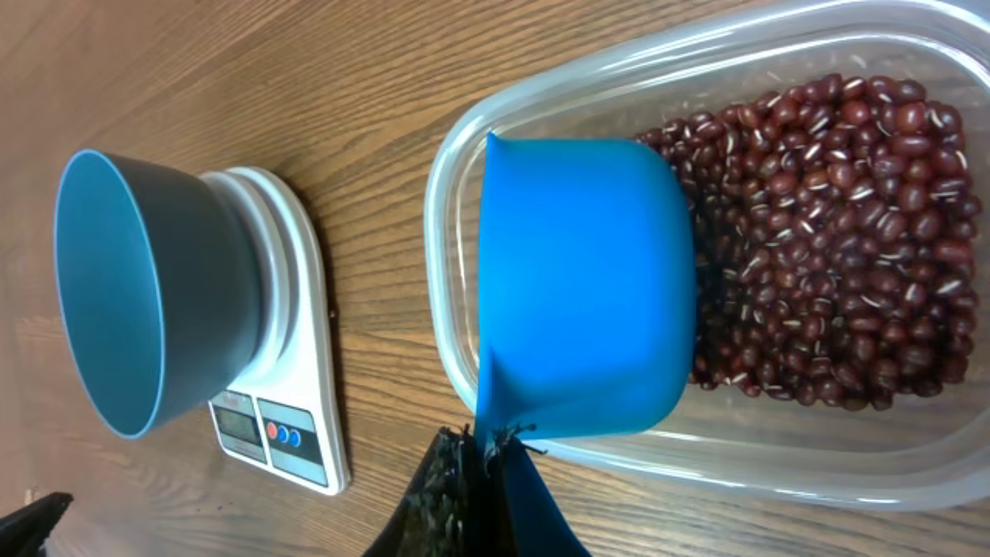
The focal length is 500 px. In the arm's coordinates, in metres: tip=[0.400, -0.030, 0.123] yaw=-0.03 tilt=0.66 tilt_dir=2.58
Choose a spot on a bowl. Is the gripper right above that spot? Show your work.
Bowl: at (908, 472)
Going straight down, the gripper lands at: (672, 331)
Offset right in the picture ~ 0.069 m
Offset up in the picture ~ -0.013 m
Picture right, in the arm's axes = (cos(yaw), sin(yaw)) = (cos(-0.03), sin(-0.03)) = (1.000, -0.030)
Picture up, in the arm's axes = (-sin(yaw), cos(yaw)) = (0.030, 1.000)
Move = offset right * picture right + offset up * picture up = 0.069 * (1.000, -0.030) + (-0.013) * (0.030, 1.000) = (0.069, -0.015) m
Goal = tip + move = (0.400, -0.030) + (0.069, -0.015) = (0.469, -0.045) m
Distance to move = sqrt(0.069**2 + (-0.015)**2) = 0.071 m
Lined up (within 0.02 m)? 0.071 >= 0.02, so no
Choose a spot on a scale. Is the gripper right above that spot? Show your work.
Scale: at (276, 423)
Going straight down, the gripper lands at: (672, 331)
Offset right in the picture ~ -0.261 m
Offset up in the picture ~ -0.098 m
Picture right, in the arm's axes = (cos(yaw), sin(yaw)) = (cos(-0.03), sin(-0.03)) = (1.000, -0.030)
Picture up, in the arm's axes = (-sin(yaw), cos(yaw)) = (0.030, 1.000)
Move = offset right * picture right + offset up * picture up = -0.261 * (1.000, -0.030) + (-0.098) * (0.030, 1.000) = (-0.264, -0.090) m
Goal = tip + move = (0.400, -0.030) + (-0.264, -0.090) = (0.136, -0.120) m
Distance to move = sqrt((-0.264)**2 + (-0.090)**2) = 0.279 m
Lined up (within 0.02 m)? 0.279 >= 0.02, so no
